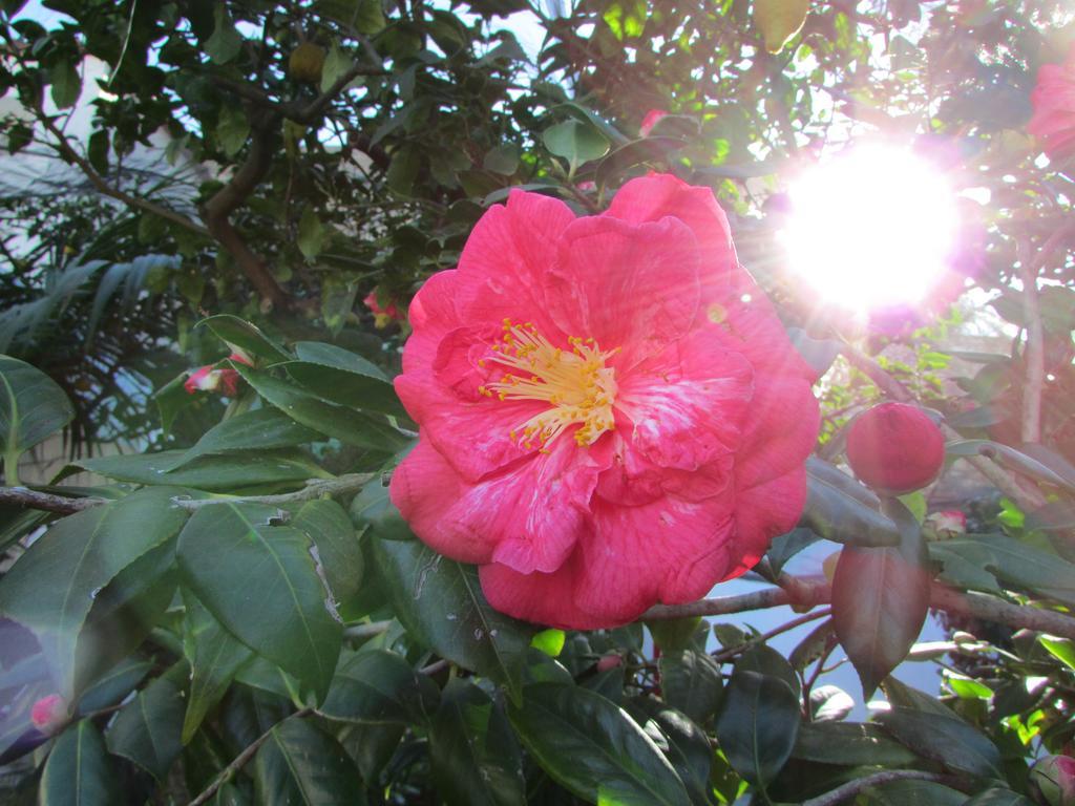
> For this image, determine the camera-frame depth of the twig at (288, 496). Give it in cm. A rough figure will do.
23cm, roughly.
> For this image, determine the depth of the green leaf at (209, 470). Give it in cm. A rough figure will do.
24cm, roughly.
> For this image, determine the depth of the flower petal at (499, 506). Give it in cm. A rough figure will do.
22cm, roughly.
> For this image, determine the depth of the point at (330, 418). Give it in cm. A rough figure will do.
25cm, roughly.
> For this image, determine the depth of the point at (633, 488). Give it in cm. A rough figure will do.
22cm, roughly.
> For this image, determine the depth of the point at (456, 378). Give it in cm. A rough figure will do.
24cm, roughly.
